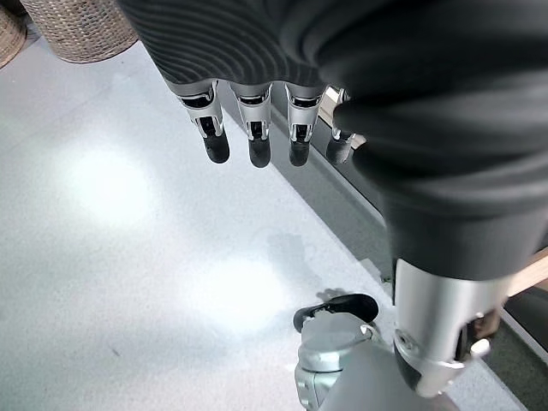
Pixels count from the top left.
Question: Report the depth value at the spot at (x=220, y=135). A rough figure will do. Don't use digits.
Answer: sixteen centimetres

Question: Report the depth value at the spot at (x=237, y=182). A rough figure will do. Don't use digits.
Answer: sixty-nine centimetres

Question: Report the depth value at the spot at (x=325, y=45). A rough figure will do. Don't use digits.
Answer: six centimetres

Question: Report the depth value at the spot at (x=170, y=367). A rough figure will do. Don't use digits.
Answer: fifty-seven centimetres

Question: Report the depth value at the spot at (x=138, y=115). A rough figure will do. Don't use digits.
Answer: seventy-seven centimetres

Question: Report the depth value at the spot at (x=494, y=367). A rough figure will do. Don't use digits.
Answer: fifty-five centimetres

